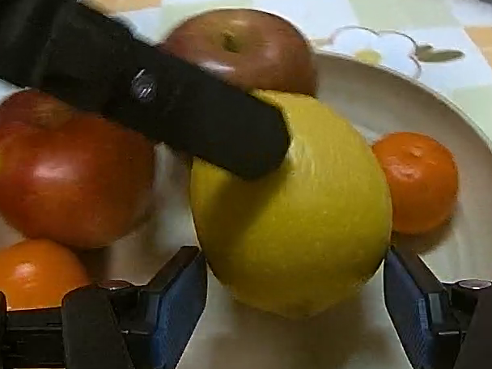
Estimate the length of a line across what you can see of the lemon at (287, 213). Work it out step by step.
True span ≈ 4.7 cm
Edges: (222, 282), (362, 136)
Span in the image = sqrt((362 - 222)^2 + (282 - 136)^2) = 202 px
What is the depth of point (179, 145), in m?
0.116
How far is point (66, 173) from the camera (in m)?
0.175
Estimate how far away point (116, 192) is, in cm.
18.4
